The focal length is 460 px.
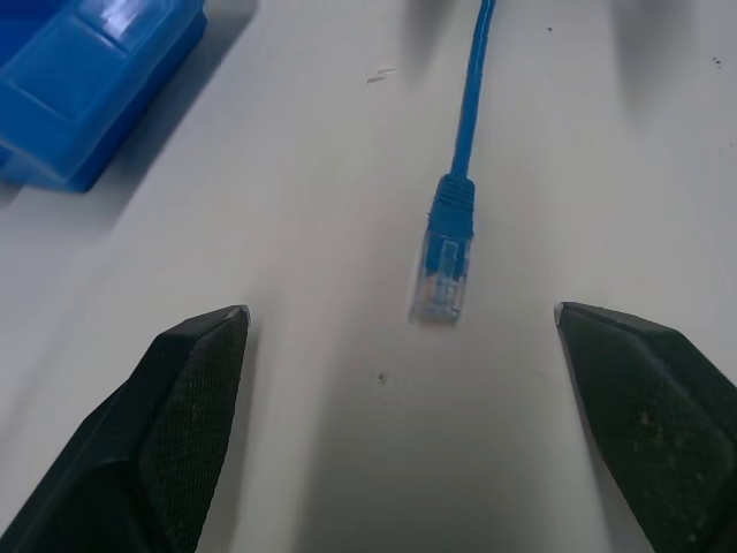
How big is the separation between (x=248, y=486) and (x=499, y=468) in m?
0.052

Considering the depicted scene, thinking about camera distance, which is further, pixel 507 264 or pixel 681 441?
pixel 507 264

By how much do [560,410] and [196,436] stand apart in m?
0.071

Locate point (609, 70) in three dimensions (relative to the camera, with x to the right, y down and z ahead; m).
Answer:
(0.074, -0.064, 0.138)

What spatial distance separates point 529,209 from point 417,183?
0.030 meters

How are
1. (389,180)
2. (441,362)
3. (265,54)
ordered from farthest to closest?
(265,54) → (389,180) → (441,362)

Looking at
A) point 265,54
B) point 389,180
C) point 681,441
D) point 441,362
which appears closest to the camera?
point 681,441

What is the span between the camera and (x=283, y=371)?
107 mm

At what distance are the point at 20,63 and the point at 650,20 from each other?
18.8 cm

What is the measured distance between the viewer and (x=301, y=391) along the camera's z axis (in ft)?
0.340

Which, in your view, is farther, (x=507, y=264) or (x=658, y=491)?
(x=507, y=264)

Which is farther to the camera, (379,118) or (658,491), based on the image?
(379,118)

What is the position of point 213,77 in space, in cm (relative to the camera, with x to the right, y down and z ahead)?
(-5.8, -7.5, 16.8)

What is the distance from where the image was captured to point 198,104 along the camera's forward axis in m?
0.162

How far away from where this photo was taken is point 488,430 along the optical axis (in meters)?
0.095

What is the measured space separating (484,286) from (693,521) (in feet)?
0.196

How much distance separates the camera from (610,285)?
105 millimetres

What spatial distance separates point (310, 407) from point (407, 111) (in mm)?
94

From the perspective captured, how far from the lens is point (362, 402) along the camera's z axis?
0.100 m

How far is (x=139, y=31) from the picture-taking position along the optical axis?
0.442 ft

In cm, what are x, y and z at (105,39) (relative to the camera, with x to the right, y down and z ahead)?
(-7.6, -6.9, 12.9)

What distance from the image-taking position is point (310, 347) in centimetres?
10.9

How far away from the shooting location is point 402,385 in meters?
0.101
